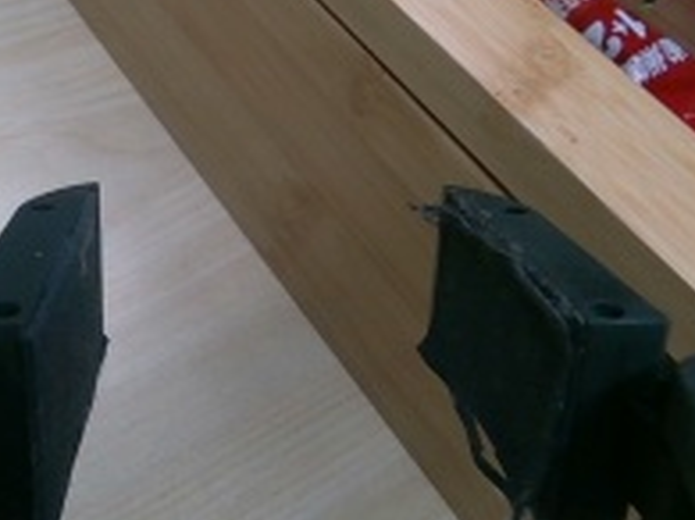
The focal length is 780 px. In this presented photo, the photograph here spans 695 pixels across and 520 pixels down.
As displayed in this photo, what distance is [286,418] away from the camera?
0.17 m

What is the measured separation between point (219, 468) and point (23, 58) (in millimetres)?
127

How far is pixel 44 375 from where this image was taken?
0.242 ft

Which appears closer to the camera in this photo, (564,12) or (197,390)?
(564,12)

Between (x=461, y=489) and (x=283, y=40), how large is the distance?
0.321 feet

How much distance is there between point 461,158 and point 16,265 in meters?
0.07

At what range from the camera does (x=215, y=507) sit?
16.0cm

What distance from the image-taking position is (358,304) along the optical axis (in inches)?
6.64

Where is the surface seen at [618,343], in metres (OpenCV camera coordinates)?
(0.024, 0.007, 0.076)

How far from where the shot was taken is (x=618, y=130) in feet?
0.39

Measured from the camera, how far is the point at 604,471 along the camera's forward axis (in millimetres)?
81

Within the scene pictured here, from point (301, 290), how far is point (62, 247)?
0.10 metres

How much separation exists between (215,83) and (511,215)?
94 millimetres

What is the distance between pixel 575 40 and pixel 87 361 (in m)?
0.09

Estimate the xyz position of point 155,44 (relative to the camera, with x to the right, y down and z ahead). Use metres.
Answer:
(-0.049, -0.055, 0.190)

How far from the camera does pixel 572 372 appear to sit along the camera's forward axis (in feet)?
0.25

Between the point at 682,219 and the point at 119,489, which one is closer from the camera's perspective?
the point at 682,219

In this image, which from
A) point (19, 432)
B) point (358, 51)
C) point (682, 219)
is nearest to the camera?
point (19, 432)

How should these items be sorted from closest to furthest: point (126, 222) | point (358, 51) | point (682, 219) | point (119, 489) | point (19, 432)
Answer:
point (19, 432) → point (682, 219) → point (358, 51) → point (119, 489) → point (126, 222)

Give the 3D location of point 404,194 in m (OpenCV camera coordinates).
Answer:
(0.010, -0.012, 0.141)

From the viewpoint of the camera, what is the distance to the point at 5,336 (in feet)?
0.23

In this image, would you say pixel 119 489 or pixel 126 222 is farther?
pixel 126 222

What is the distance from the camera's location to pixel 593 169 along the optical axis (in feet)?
0.37
